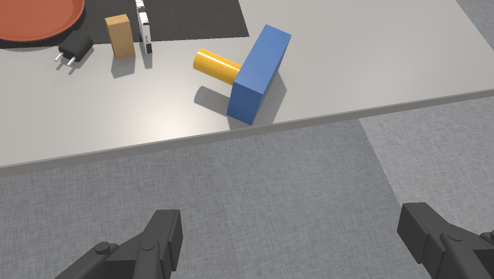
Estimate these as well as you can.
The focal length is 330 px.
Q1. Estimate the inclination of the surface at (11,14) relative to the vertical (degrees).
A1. 90°.

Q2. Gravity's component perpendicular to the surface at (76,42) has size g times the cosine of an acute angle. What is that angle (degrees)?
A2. 2°.

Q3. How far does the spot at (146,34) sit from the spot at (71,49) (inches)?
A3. 4.2 inches.

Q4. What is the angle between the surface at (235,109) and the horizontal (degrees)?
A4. 90°.

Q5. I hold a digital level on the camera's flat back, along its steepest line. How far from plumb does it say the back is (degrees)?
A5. 60°.

